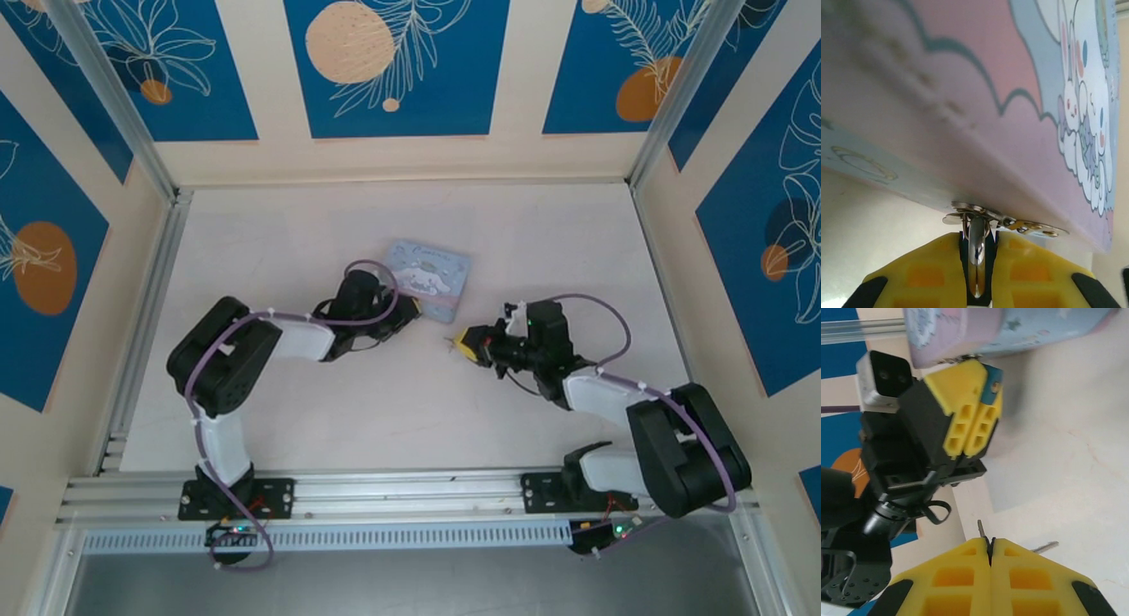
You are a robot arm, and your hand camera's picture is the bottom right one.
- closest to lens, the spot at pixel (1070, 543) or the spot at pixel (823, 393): spot at pixel (1070, 543)
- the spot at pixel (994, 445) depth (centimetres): 31.8
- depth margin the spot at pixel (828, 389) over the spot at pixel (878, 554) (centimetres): 47.0
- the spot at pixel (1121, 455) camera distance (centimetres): 13.5
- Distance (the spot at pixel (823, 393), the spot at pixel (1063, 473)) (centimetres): 75.6
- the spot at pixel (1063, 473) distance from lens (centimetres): 19.2
